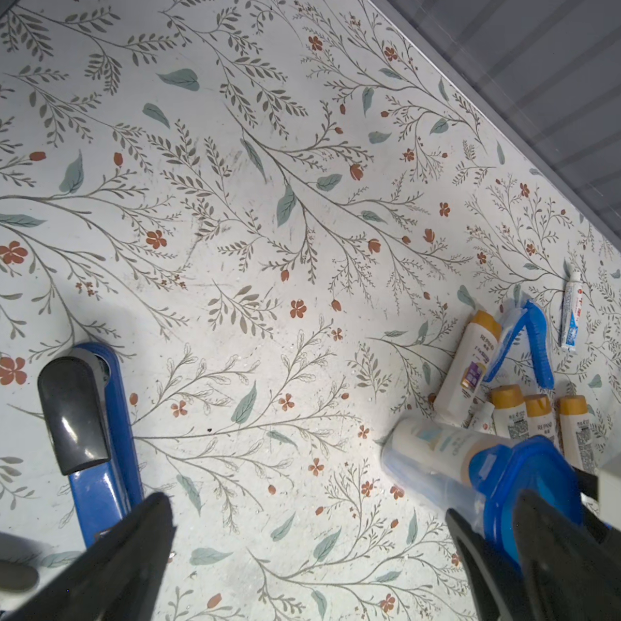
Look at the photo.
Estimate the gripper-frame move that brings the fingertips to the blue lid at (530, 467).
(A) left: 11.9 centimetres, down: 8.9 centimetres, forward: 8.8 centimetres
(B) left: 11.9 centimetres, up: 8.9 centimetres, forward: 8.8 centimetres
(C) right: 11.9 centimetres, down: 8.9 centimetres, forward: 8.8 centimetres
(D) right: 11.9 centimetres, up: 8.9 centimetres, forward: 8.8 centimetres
(C) right: 11.9 centimetres, down: 8.9 centimetres, forward: 8.8 centimetres
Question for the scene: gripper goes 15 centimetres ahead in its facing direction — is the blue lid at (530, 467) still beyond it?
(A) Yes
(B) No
(B) No
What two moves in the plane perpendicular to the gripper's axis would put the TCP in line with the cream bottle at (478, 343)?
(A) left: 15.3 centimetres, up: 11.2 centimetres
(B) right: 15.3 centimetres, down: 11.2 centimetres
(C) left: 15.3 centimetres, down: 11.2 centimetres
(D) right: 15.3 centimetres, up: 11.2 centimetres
(B) right: 15.3 centimetres, down: 11.2 centimetres
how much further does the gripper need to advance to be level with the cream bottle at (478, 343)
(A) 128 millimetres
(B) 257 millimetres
(B) 257 millimetres
